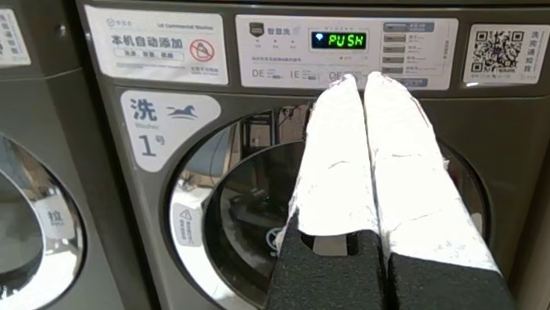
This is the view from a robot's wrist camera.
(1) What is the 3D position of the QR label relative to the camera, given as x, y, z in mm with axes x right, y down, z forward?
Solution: (241, -88, 687)
